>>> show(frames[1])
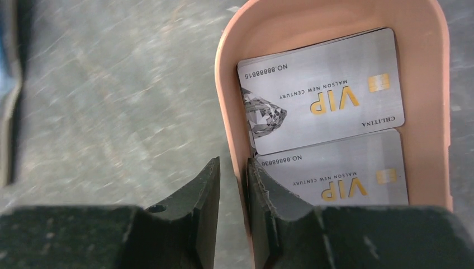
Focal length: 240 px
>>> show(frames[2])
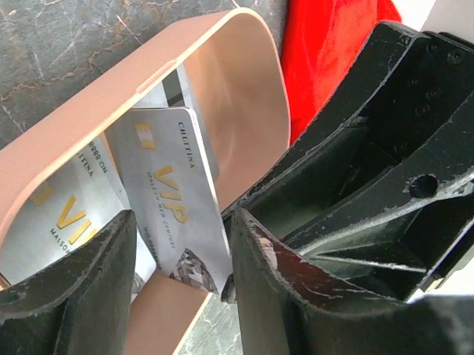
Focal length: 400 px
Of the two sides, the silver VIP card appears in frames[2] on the left.
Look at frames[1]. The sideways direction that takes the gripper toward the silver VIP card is right.
